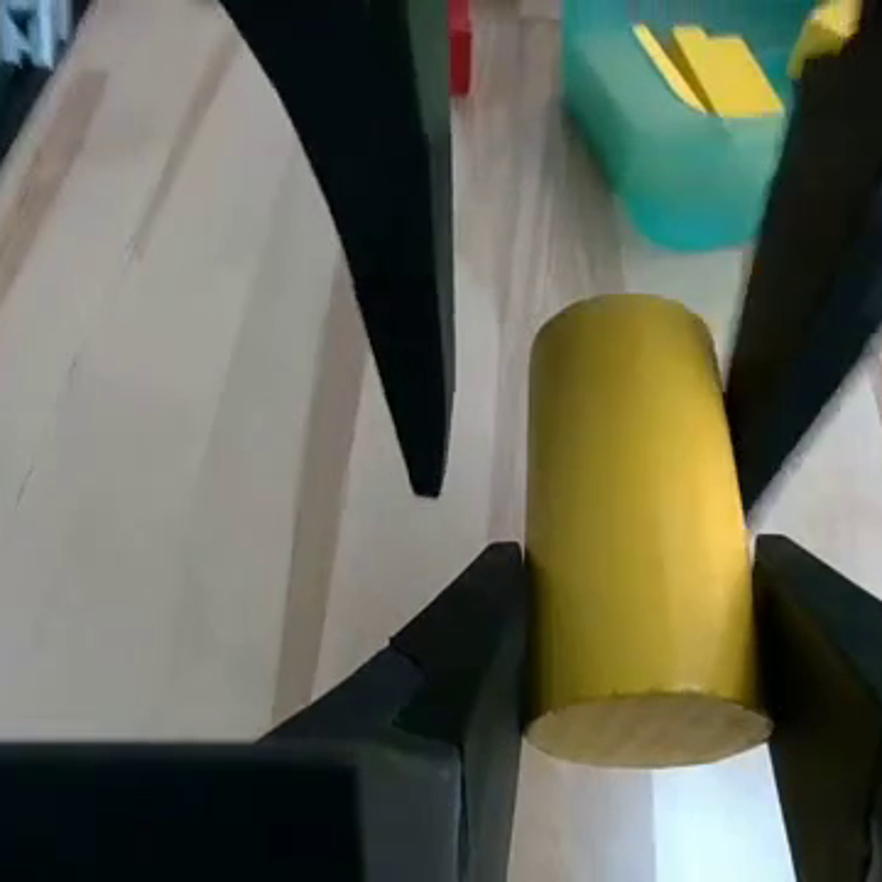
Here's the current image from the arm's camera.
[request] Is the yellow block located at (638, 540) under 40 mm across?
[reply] yes
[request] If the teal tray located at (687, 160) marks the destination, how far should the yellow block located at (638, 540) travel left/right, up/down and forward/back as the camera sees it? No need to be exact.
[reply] right 42 mm / up 114 mm / forward 194 mm
